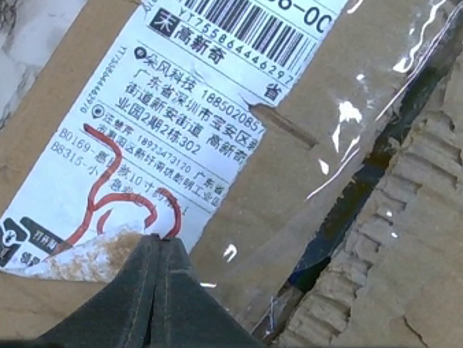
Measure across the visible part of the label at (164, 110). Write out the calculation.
Actual size ≈ 4.9 cm
Edge pixels: (97, 67), (246, 162)
Apparent size = sqrt((246 - 97)^2 + (162 - 67)^2) = 177 px
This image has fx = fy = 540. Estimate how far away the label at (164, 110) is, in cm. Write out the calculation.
Distance = focal length * actual size / apparent size = 540 * 4.9 / 177 = 14.9 cm
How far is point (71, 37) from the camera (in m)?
0.15
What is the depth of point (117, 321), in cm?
8.7
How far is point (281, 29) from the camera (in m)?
0.15
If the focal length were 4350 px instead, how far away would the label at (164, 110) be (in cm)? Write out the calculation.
Distance = focal length * actual size / apparent size = 4350 * 4.9 / 177 = 120.4 cm
